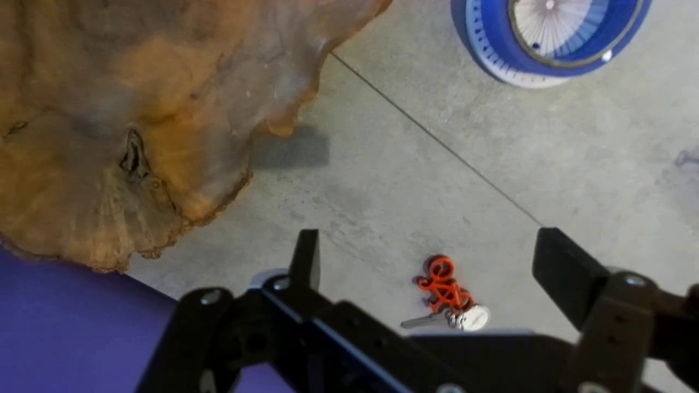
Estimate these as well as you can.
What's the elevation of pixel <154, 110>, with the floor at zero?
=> Measured up from the floor, pixel <154, 110> is at 3.3 centimeters.
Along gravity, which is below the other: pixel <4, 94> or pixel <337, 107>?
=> The one that's lower is pixel <337, 107>.
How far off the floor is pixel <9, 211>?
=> Measured up from the floor, pixel <9, 211> is at 4.8 centimeters.
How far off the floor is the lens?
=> The lens's height over the floor is 28.0 centimeters.
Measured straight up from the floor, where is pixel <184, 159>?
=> Relative to the floor, the height of pixel <184, 159> is 3.9 centimeters.
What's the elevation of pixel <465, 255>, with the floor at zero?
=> Relative to the floor, the height of pixel <465, 255> is 0.0 centimeters.
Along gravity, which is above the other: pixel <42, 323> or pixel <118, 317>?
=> Of pixel <42, 323> and pixel <118, 317>, pixel <42, 323> is higher.
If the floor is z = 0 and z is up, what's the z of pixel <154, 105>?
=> Pixel <154, 105> is 3.0 centimeters above the floor.
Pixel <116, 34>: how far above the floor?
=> Relative to the floor, the height of pixel <116, 34> is 1.5 centimeters.
